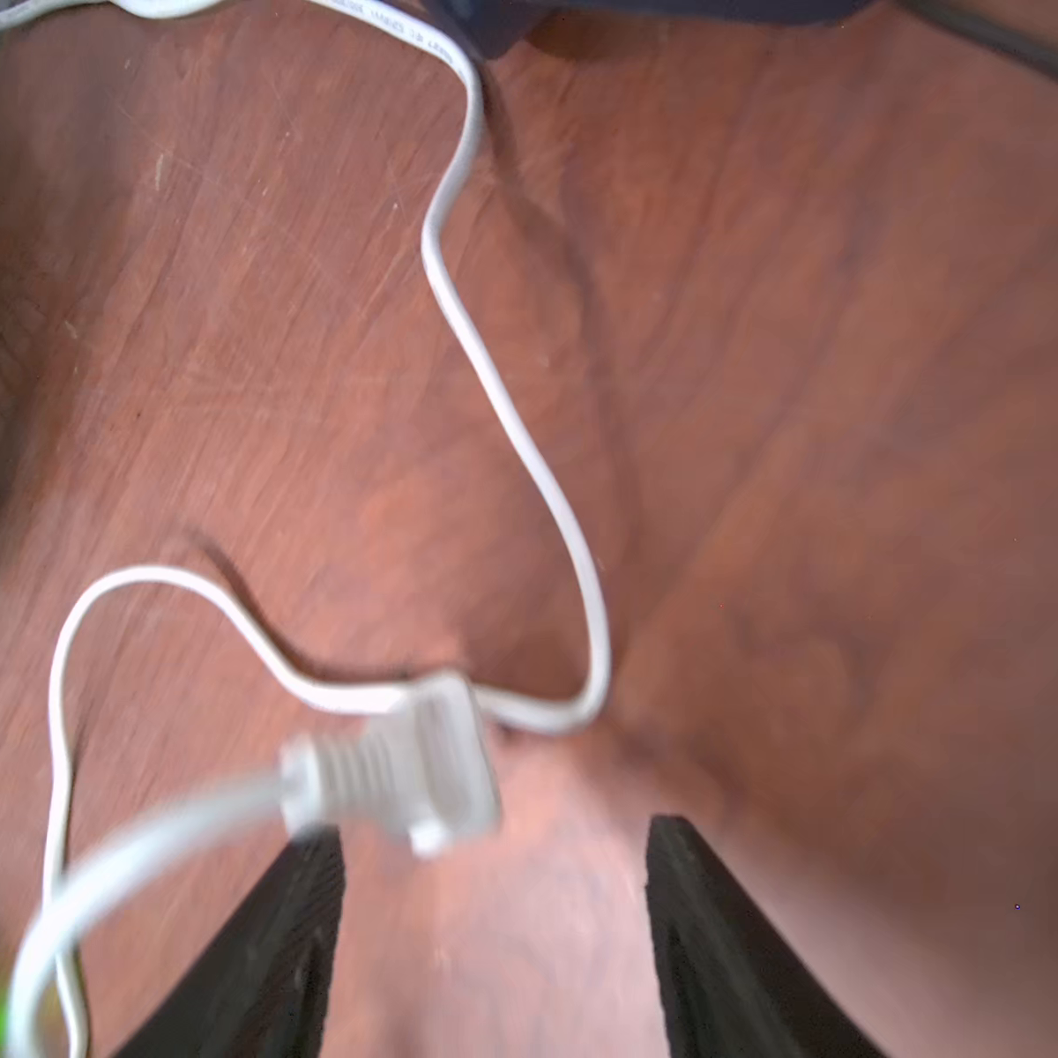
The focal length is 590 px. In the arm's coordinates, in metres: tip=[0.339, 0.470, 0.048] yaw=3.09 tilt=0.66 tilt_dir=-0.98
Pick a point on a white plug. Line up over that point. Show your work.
White plug: pixel (403, 770)
Where the gripper would land: (576, 790)
Offset right in the image ≈ -0.025 m
Offset up in the image ≈ 0.009 m
Image right, in the arm's axes = (cos(yaw), sin(yaw)) = (cos(3.09), sin(3.09)) = (-0.999, 0.052)
Image up, in the arm's axes = (-sin(yaw), cos(yaw)) = (-0.052, -0.999)
Move = offset right × image right + offset up × image up = -0.025 × (-0.999, 0.052) + 0.009 × (-0.052, -0.999) = (0.025, -0.010) m
Target = tip + move = (0.339, 0.470) + (0.025, -0.010) = (0.364, 0.460) m
Length of the move = √(0.025² + (-0.010)²) = 0.027 m
Lined up to begin with (within 0.02 m)? 0.027 ≥ 0.02, so no
